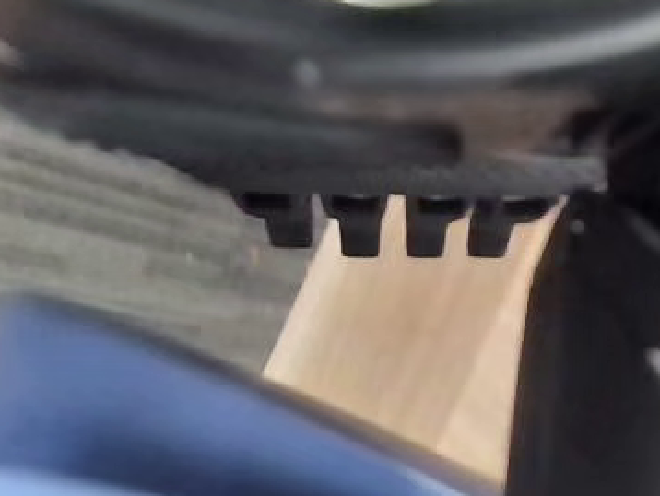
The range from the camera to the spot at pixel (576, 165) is 0.064 meters.
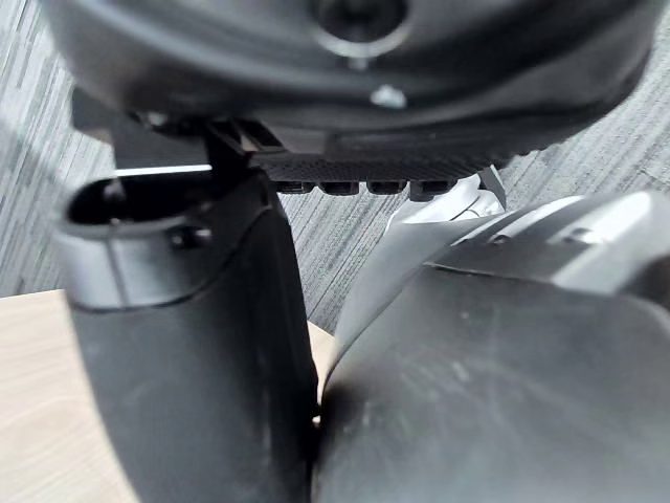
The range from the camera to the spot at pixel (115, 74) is 0.045 meters.
